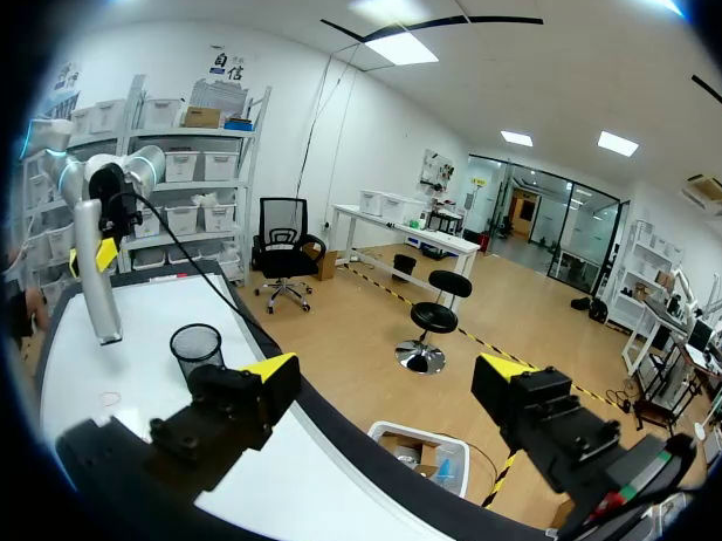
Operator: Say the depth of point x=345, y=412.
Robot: 1.14 m
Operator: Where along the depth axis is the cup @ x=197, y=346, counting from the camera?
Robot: 0.32 m
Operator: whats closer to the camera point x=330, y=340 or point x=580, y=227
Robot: Point x=330, y=340
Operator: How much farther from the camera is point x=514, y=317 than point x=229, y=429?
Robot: 2.34 m
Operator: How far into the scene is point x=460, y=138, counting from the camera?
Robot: 4.67 m
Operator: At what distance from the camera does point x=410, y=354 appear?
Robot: 1.66 m
